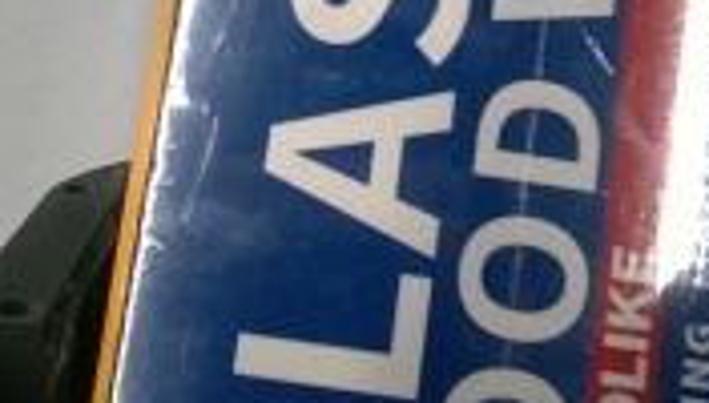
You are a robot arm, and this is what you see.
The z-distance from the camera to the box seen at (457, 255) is 3 in.
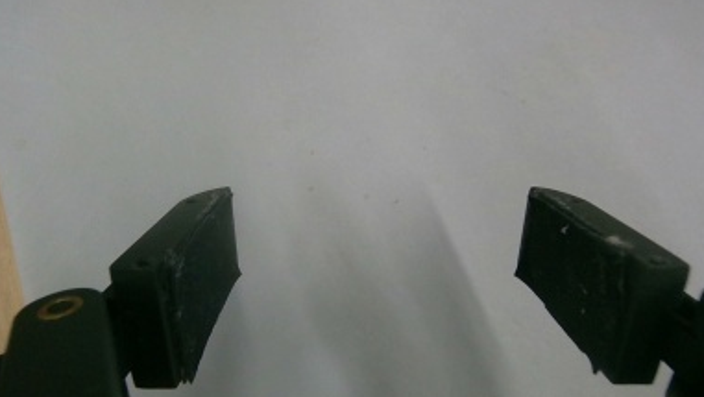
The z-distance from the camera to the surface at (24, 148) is 5 in.
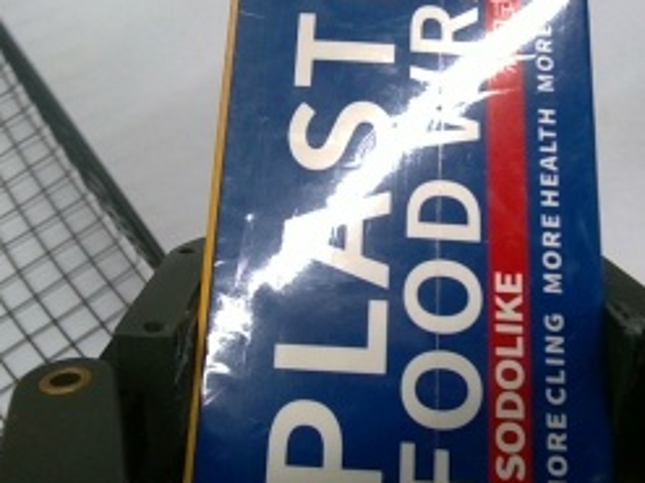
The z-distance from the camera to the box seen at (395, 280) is 3 in.
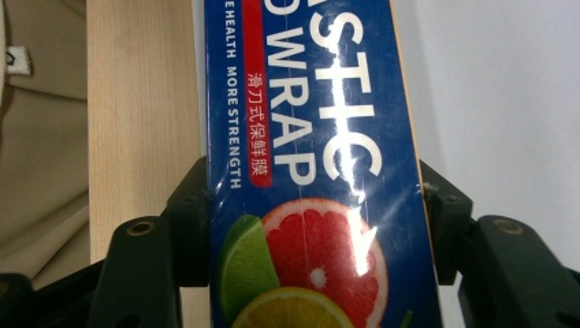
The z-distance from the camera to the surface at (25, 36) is 7 in.
